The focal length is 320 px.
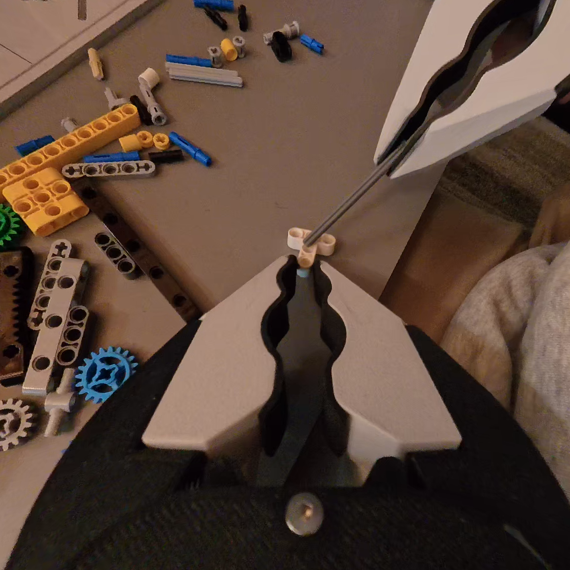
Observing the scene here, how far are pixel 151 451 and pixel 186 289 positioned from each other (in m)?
0.094

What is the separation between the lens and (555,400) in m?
0.104

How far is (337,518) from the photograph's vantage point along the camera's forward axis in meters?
0.048

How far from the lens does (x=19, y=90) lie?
0.169 metres

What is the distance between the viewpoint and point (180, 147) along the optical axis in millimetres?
172

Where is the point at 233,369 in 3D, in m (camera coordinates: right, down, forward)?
(-0.012, 0.021, 0.081)

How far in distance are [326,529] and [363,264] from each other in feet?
0.434

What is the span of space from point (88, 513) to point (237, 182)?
0.150 metres

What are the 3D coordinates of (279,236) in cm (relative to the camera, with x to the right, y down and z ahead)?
(-0.2, -2.5, 16.6)

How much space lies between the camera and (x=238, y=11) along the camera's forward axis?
21.5cm

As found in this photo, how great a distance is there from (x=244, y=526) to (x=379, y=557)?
0.066 ft

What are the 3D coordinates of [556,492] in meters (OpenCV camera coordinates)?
(0.048, 0.037, 0.052)

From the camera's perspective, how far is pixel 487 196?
1124 mm

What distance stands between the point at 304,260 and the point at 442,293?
0.269ft

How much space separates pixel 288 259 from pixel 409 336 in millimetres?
58

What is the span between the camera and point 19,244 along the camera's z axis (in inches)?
5.85

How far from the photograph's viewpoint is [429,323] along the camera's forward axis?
0.166m

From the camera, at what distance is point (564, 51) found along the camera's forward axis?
11.0cm
